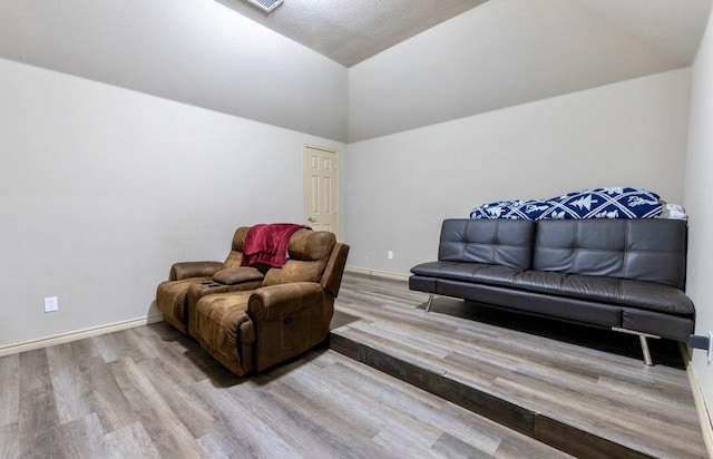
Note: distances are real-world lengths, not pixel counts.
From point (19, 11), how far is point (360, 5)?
8.12ft

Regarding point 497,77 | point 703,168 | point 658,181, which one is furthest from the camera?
point 497,77

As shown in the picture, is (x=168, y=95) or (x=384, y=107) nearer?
(x=168, y=95)

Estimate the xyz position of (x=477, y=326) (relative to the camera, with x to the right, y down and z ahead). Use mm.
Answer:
(1053, 850, 2553)

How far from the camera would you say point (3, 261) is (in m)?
2.26

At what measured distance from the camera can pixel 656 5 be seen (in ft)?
6.11

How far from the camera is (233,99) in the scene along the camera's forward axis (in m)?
3.39

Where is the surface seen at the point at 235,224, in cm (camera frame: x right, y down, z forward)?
(-152, -6, 368)

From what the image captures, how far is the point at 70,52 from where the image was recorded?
92.5 inches

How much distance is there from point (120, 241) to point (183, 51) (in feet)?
6.14

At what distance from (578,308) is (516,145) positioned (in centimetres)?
204

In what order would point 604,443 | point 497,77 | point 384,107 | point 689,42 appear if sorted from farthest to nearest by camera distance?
1. point 384,107
2. point 497,77
3. point 689,42
4. point 604,443

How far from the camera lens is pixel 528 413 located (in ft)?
4.66

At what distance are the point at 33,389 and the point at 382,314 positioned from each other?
250cm

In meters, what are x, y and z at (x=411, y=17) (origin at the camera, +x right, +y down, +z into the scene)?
(0.52, -1.99, 2.74)

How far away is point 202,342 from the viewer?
217cm

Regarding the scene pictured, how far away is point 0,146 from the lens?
2219 millimetres

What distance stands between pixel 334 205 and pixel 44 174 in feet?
11.2

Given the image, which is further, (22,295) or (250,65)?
(250,65)

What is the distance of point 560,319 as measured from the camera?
213cm

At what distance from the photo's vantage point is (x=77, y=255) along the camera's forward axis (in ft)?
8.40

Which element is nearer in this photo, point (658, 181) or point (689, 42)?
point (689, 42)

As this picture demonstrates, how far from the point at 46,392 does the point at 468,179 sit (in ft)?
13.9
